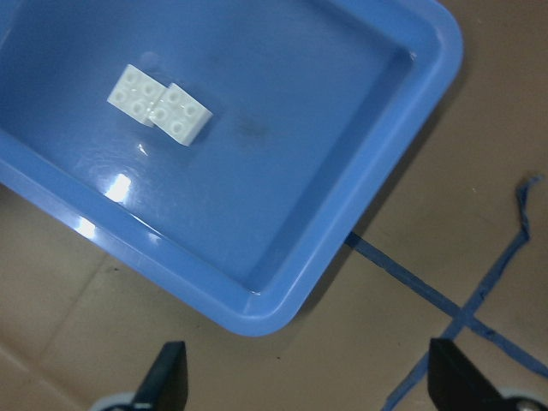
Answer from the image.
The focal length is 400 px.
From the wrist camera view, is the block @ (135, 93) on the gripper's left side?
(1) Yes
(2) No
=> (1) Yes
How far past the fingertips, in the pointing direction, is the block @ (135, 93)?
(1) 29 cm
(2) 15 cm
(3) 114 cm
(4) 57 cm
=> (2) 15 cm
Which way should the end effector shift to line up with the shallow glossy blue plastic tray @ (320, 90), left or right?
(1) right
(2) left
=> (1) right
would 30 cm of forward travel leave the gripper short of the shallow glossy blue plastic tray @ (320, 90)
(1) No
(2) Yes
=> (1) No
